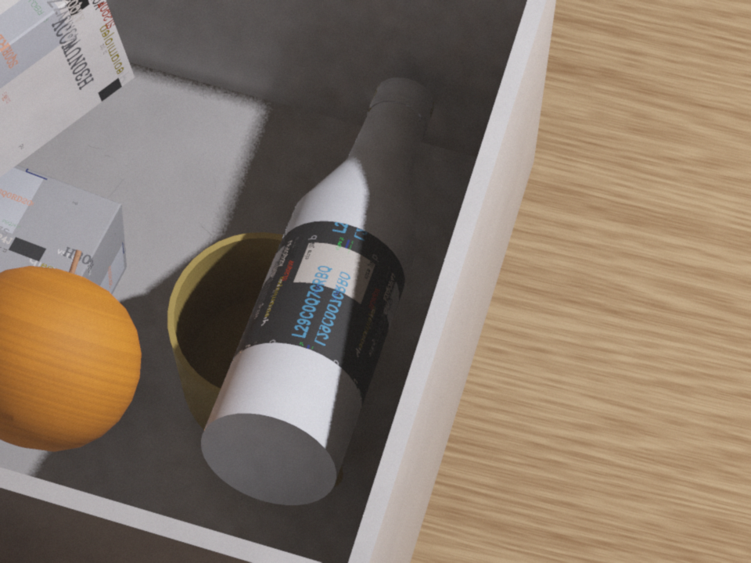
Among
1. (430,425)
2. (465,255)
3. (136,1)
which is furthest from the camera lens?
(136,1)

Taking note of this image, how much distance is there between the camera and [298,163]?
3.900ft

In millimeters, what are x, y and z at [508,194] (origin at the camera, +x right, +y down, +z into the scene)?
(62, -41, 1073)

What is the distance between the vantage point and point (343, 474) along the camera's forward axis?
42.46 inches

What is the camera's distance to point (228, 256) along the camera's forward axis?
1.097 metres

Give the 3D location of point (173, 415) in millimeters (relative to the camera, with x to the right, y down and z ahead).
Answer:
(-101, 67, 1137)

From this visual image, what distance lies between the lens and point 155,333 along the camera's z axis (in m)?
1.154

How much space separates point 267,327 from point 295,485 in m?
0.069

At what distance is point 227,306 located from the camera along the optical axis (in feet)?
3.778

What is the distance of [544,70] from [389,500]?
0.909ft

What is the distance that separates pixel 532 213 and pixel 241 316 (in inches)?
6.32

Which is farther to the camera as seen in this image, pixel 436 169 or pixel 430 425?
pixel 436 169

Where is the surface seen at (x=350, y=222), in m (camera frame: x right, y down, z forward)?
(-0.011, -0.026, 1.020)

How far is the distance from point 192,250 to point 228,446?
22.4 centimetres

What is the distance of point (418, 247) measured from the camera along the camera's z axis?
117.0 centimetres

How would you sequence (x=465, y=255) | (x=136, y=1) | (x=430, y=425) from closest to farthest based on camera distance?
1. (x=465, y=255)
2. (x=430, y=425)
3. (x=136, y=1)

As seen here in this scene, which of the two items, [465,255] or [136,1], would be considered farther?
[136,1]

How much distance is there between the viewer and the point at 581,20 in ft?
4.011

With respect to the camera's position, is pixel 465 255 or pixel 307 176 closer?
pixel 465 255

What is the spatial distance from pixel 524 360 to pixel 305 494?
0.209 metres

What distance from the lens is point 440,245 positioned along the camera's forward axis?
1.171 m

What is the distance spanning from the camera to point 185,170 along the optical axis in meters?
1.188

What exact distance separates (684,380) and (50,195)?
33.4cm
